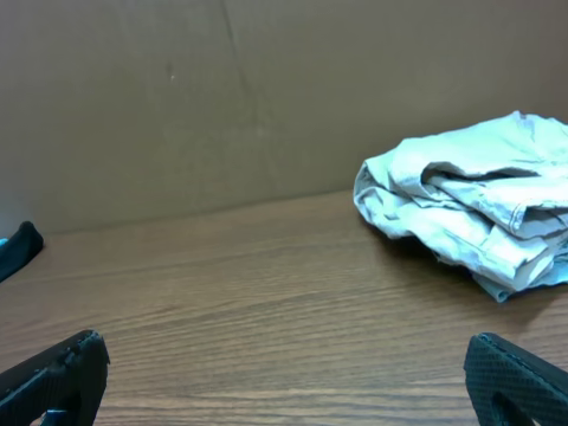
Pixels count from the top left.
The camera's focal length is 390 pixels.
From the viewpoint of this photo, the surface at (60, 380) is 3.0 inches away.
Looking through the camera, the surface at (115, 303) is about 18.7 inches away.
Going straight from the surface at (214, 279) to the surface at (456, 349) covers 11.1 inches.
The segment joining the surface at (463, 223) and the surface at (218, 294) has a length of 10.7 inches.
Going straight from the surface at (406, 201) to the surface at (115, 303) covers 14.4 inches.
Depth comparison of the surface at (463, 223) and the surface at (214, 279): the farther is the surface at (214, 279).
